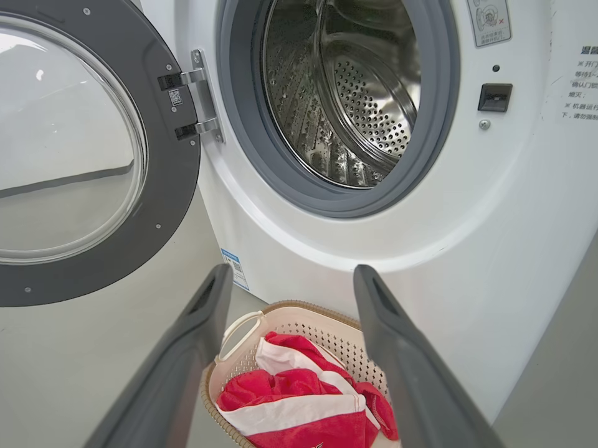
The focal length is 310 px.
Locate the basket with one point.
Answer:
(252, 323)

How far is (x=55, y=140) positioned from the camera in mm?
386

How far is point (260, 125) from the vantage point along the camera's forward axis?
20.13 inches

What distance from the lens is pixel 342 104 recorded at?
2.120 feet

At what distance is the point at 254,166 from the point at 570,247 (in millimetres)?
414

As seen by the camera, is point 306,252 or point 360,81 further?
point 360,81

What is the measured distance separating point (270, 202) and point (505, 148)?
0.35 m

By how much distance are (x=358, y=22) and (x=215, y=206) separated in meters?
0.44

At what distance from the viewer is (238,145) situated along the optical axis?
20.46 inches

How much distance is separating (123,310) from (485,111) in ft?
2.80

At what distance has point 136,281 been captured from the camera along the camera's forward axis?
85.5cm

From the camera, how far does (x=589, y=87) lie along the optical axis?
8.16 inches

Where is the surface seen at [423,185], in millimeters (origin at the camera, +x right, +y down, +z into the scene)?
(137, -43, 342)

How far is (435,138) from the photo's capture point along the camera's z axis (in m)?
0.31

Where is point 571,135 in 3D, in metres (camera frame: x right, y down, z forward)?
(0.200, -0.065, 0.226)

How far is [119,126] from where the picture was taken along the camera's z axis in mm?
419

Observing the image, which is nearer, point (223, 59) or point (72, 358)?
point (223, 59)

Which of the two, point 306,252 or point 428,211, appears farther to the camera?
point 306,252
